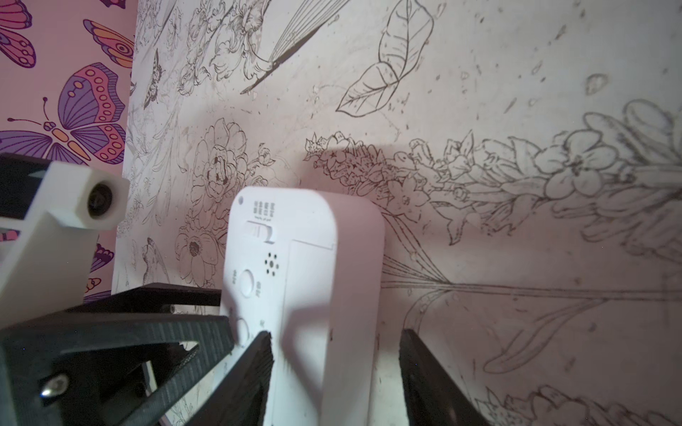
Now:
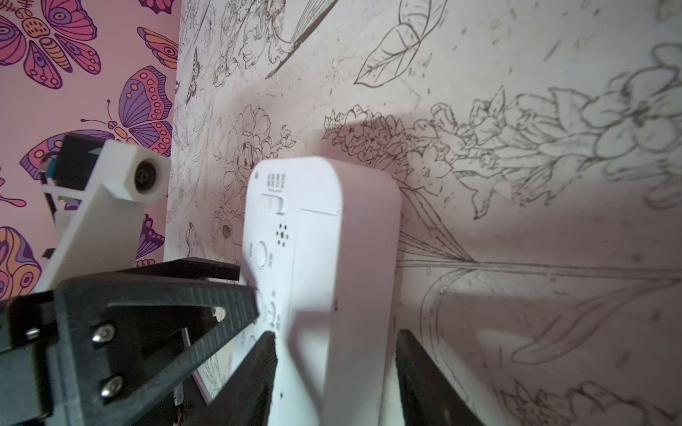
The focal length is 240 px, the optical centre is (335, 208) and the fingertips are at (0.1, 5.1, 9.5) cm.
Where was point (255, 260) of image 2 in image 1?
[240, 288]
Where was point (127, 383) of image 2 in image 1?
out of view
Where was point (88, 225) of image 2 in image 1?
[28, 259]
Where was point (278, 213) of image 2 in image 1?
[266, 241]
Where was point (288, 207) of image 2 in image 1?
[277, 236]
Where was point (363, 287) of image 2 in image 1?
[353, 312]
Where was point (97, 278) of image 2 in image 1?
[45, 323]
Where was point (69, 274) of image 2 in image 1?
[10, 319]
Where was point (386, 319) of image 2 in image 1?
[372, 338]
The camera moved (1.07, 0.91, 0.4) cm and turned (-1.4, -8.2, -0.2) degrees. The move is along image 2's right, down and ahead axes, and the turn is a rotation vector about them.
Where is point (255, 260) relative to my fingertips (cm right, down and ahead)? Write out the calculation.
Match in image 1: (240, 288)
Lens distortion: small
With the camera's turn undone = (240, 288) rotated by (1.4, 8.2, 0.2) degrees = (278, 278)
Parallax in x = 278 − 255 = 23 px
Pixels from centre = 278 − 335 = -57 px
Depth = (focal length × move right − pixels from centre × move ahead) ÷ parallax = (240 × 1.07 − (-57) × 0.4) ÷ 23 = (256.8 − (-22.8)) ÷ 23 = 279.6 ÷ 23 = 12.2 cm
Right of the camera ≈ -4.0 cm
Down from the camera ≈ 2.5 cm
From the fingertips = (right, down, depth) − fingertips = (-4.0, 2.5, 12.2) − (0.1, 5.1, 9.5) = (-4.1, -2.6, 2.7) cm
Between the fingers? no
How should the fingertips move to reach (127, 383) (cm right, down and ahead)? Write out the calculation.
Match in image 1: out of view, so can't triangulate
Estimated depth ≈ 10.9 cm
Right of the camera ≈ -9.5 cm
Down from the camera ≈ 7.4 cm
From the fingertips = (right, down, depth) − fingertips = (-9.5, 7.4, 10.9) − (0.1, 5.1, 9.5) = (-9.6, 2.3, 1.4) cm
Between the fingers? no
